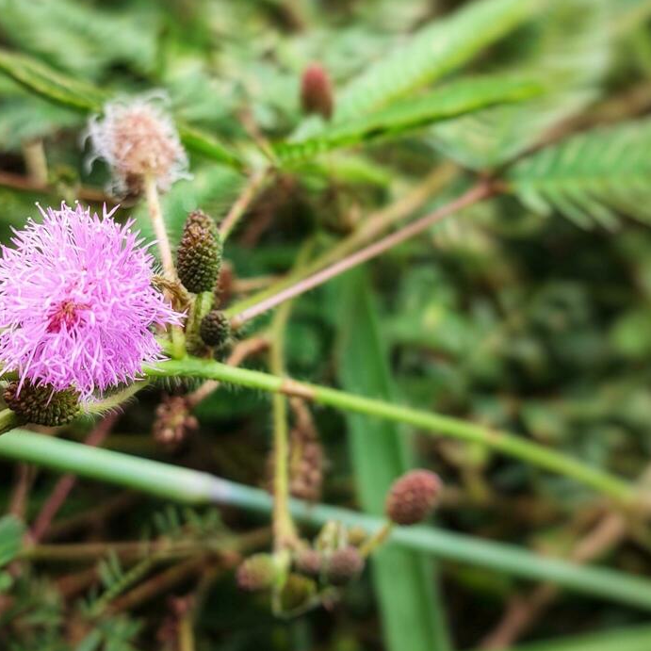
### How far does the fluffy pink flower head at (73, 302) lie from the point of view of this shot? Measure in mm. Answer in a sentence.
The camera is 91 millimeters from the fluffy pink flower head at (73, 302).

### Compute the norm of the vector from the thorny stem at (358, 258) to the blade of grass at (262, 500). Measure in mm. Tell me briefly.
Best guess: 30 millimeters.

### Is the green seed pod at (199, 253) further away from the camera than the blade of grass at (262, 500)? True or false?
False.

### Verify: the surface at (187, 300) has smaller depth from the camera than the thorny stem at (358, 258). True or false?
True.

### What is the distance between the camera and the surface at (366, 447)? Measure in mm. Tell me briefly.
About 137 millimeters.

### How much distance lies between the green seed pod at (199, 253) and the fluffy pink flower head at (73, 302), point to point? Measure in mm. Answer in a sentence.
I get 11 millimeters.

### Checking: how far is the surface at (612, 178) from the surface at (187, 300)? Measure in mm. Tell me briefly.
roughly 68 millimeters

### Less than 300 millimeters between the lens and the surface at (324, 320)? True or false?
True.

